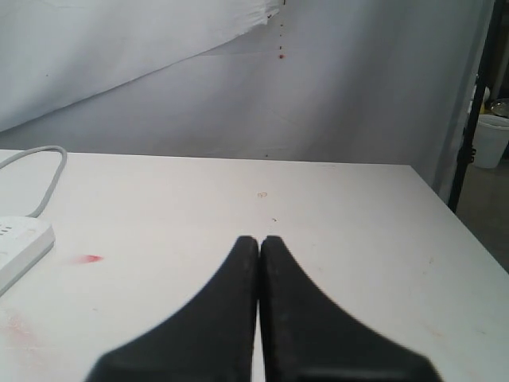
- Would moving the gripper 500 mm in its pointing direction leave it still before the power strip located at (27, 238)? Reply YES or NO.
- NO.
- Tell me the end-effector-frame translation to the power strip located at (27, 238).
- The gripper should go 240 mm to the left, 137 mm down and 273 mm forward.
